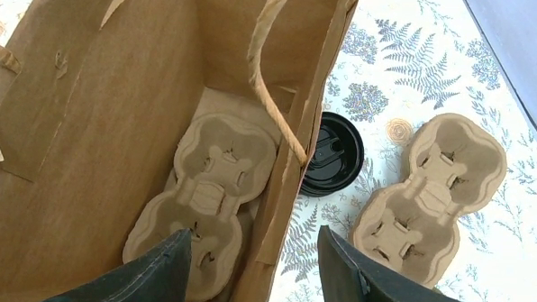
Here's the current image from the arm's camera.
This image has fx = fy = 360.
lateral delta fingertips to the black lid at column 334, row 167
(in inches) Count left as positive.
-3.5
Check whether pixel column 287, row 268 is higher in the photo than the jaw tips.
no
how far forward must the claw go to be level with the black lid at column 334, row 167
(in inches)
8.0
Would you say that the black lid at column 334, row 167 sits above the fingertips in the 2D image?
yes
